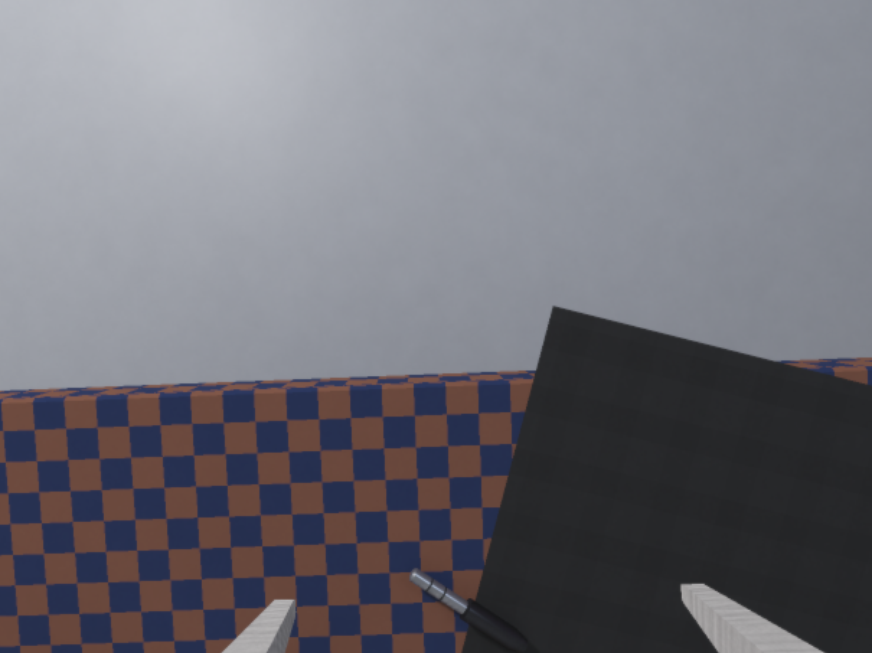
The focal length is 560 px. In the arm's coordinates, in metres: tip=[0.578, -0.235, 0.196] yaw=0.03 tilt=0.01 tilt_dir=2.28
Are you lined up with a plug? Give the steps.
Plug: pixel (473, 613)
Spot straight below the gripper: (455, 455)
Offset right in the image ≈ 0.005 m
Offset up in the image ≈ -0.070 m
Image right, in the arm's axes = (cos(yaw), sin(yaw)) = (cos(0.03), sin(0.03)) = (1.000, 0.030)
Image up, in the arm's axes = (-sin(yaw), cos(yaw)) = (-0.030, 1.000)
Move = offset right × image right + offset up × image up = 0.005 × (1.000, 0.030) + (-0.070) × (-0.030, 1.000) = (0.007, -0.070) m
Target = tip + move = (0.578, -0.235) + (0.007, -0.070) = (0.585, -0.305) m
Distance to move = √(0.007² + (-0.070)²) = 0.070 m
Lined up (within 0.02 m)? 0.070 ≥ 0.02, so no
